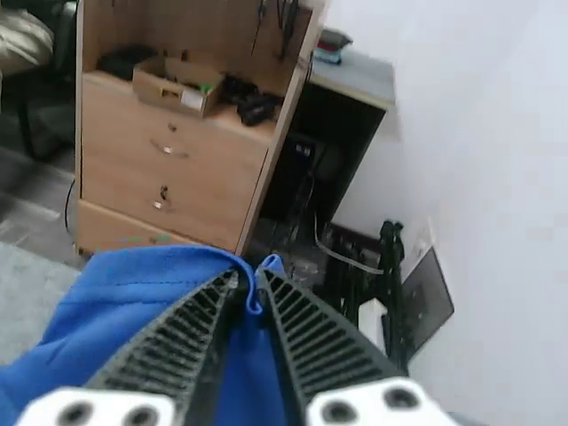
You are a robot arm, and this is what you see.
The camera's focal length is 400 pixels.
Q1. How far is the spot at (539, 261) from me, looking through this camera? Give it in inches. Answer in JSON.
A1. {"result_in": 28.7}

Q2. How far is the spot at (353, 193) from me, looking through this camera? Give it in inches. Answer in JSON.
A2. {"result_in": 54.4}

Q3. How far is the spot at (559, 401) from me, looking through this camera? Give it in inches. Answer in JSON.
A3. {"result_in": 23.4}

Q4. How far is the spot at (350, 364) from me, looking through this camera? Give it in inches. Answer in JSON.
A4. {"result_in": 3.4}

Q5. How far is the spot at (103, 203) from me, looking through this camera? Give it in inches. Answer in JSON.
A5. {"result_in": 40.9}

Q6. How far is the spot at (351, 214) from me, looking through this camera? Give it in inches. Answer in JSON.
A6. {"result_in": 56.1}

